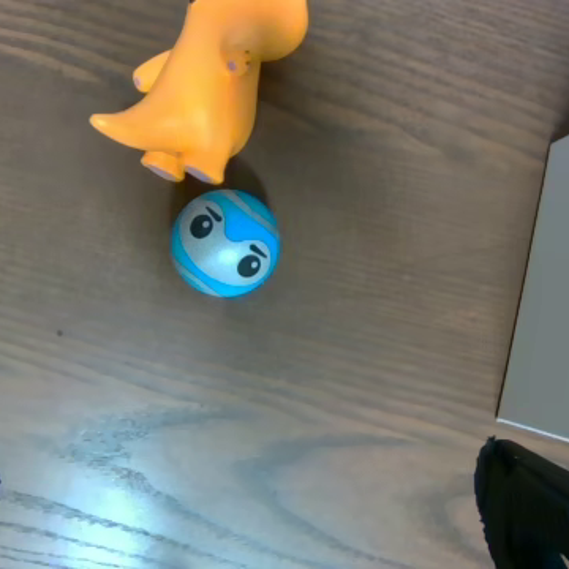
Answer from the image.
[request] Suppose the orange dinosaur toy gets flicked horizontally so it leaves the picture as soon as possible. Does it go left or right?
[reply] left
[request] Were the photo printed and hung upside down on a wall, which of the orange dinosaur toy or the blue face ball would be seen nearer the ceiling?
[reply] the blue face ball
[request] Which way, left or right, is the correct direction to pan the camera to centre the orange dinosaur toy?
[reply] left
